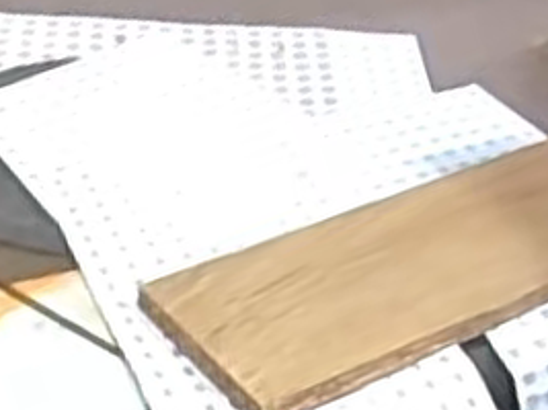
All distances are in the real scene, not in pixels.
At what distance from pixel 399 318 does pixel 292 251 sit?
6.2cm

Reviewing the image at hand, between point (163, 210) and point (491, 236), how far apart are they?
15.1cm

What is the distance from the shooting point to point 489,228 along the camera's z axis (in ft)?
2.07

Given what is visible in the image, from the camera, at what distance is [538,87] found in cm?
77.1

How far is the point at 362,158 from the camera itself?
0.70 metres

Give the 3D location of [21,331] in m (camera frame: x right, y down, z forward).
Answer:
(-0.103, 0.051, 0.575)

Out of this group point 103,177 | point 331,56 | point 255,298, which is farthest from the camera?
point 331,56

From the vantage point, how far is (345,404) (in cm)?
55.3

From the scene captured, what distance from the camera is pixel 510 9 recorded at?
2.783 feet

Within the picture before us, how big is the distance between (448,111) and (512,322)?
176 millimetres

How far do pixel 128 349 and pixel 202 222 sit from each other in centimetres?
9.5

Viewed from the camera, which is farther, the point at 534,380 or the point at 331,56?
the point at 331,56

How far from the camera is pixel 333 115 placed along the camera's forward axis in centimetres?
73.7

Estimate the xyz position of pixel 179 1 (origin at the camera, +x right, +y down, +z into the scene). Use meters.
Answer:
(-0.058, -0.126, 0.864)

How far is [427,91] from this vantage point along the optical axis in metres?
0.77

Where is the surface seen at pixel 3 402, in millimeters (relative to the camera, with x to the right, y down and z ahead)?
(-103, 76, 539)

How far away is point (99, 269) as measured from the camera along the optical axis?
0.61 m

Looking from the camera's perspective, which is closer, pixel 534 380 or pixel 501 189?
pixel 534 380

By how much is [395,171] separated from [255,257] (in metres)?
0.12

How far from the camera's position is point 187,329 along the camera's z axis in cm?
56.6

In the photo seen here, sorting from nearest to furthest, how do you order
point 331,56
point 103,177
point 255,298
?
1. point 255,298
2. point 103,177
3. point 331,56

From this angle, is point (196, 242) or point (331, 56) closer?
point (196, 242)

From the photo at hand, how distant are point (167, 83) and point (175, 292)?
0.20m
